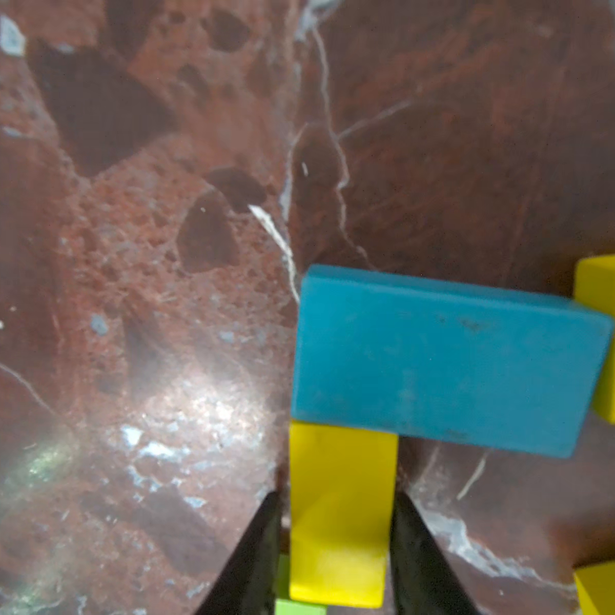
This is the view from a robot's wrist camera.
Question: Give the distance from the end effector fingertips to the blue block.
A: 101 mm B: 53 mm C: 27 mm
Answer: B

